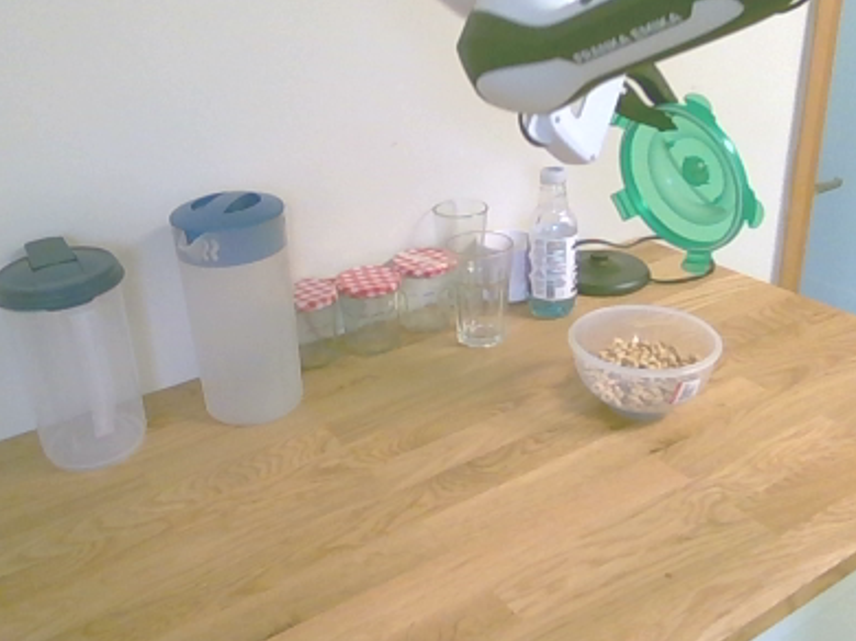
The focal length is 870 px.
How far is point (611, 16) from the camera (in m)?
0.52
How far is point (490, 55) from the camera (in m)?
0.60
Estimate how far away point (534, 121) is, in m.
0.76
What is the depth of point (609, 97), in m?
0.79
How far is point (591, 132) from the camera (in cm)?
78.4
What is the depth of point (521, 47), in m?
0.58
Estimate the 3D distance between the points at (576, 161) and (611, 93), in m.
0.07
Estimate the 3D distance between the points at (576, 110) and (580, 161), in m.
0.04
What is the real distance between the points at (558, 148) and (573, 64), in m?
0.21
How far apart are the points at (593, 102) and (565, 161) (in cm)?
5.8
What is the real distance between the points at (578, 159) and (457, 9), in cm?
18.0
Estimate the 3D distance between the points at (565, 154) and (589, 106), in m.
0.05
